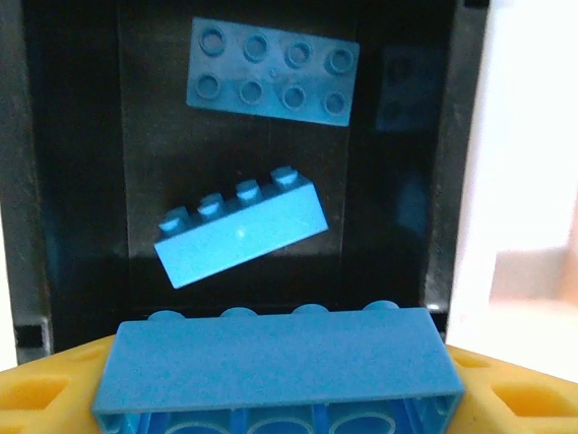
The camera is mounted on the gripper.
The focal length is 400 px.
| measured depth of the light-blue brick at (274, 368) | 7.2 centimetres |
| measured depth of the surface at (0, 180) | 9.2 centimetres |
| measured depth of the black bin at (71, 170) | 11.4 centimetres |
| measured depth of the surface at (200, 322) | 8.1 centimetres |
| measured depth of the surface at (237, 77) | 14.7 centimetres |
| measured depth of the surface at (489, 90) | 18.3 centimetres |
